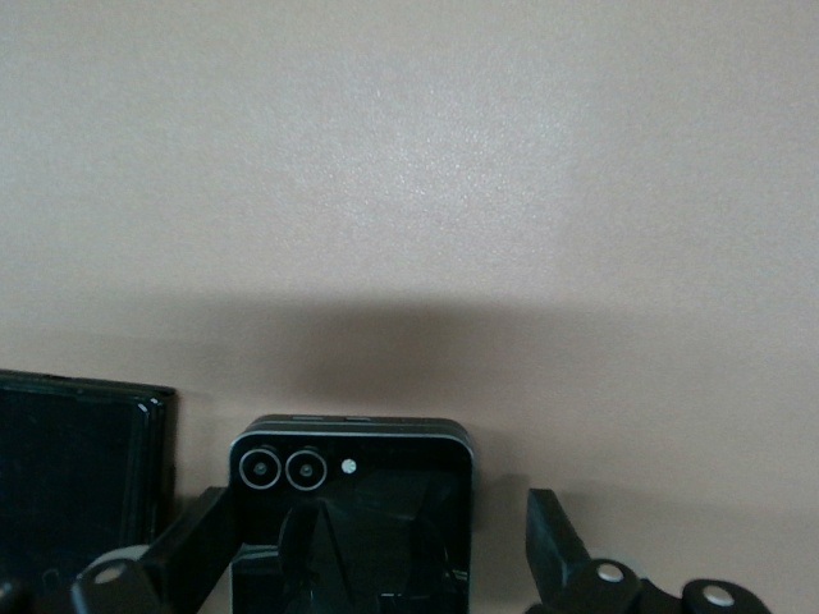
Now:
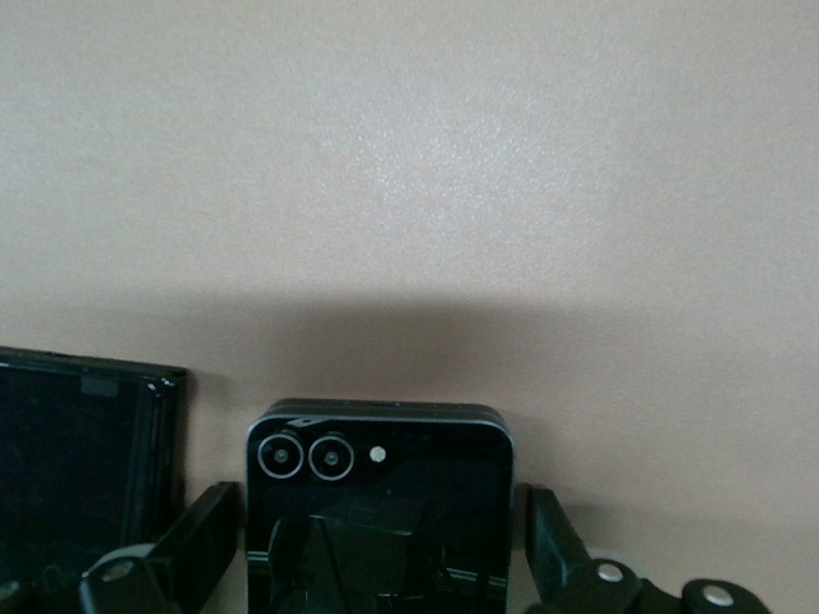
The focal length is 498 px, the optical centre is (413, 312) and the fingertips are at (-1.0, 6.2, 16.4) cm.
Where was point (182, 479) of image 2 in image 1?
[172, 491]
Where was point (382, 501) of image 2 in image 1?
[353, 508]
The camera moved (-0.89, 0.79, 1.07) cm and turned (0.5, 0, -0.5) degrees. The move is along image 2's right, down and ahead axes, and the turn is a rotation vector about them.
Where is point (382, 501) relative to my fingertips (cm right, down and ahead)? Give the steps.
In image 1: (353, 508)
Lens distortion: small
With the camera's turn undone = (353, 508) rotated by (-0.5, 0, 0.5) degrees = (351, 513)
Parallax in x = 351 − 382 = -31 px
Pixels from centre = 351 − 413 = -62 px
Depth = (focal length × move right − pixels from centre × move ahead) ÷ parallax = (498 × (-0.89) − (-62) × 1.07) ÷ (-31) = (-443.22 − (-66.34)) ÷ (-31) = -376.88 ÷ (-31) = 12.2 cm
Right of the camera = (x − centre x) × depth ÷ focal length = (382 − 413) × 12.2 ÷ 498 = -0.8 cm
Down from the camera = (y − centre y) × depth ÷ focal length = (501 − 312) × 12.2 ÷ 498 = 4.6 cm
Offset = (right, down, depth) − fingertips = (-0.8, 4.6, 12.2) − (-1.0, 6.2, 16.4) = (0.2, -1.6, -4.2) cm
Between the fingers? no
